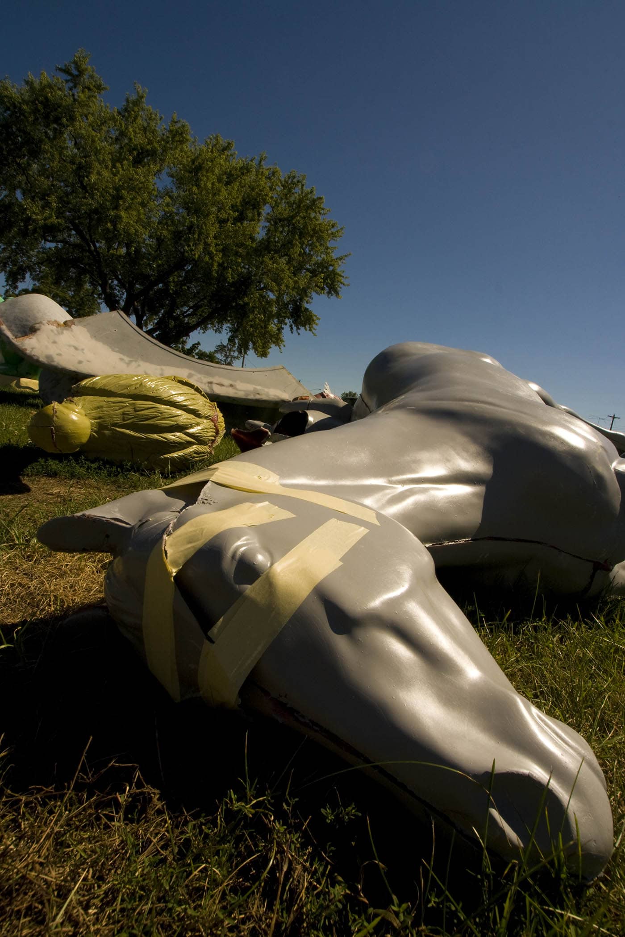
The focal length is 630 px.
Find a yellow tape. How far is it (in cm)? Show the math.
Location: (271, 487)
Opposite edges: (166, 485), (374, 512)
Size in pixels = √((374 - 166)² + (512 - 485)²) = 210 px
Real size ≈ 28.3 cm
Depth = focal length · real size / size in pixels = 630 · 28.3 / 210 = 84.9 cm
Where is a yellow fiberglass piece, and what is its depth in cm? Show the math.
Location: (143, 420)
Opposite edges: (35, 415), (222, 428)
Size in pixels = √((222 - 35)² + (428 - 415)²) = 187 px
Real size ≈ 71.6 cm
Depth = focal length · real size / size in pixels = 630 · 71.6 / 187 = 241.2 cm
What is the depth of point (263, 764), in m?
0.791
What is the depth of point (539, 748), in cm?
62.7
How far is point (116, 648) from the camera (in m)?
0.969
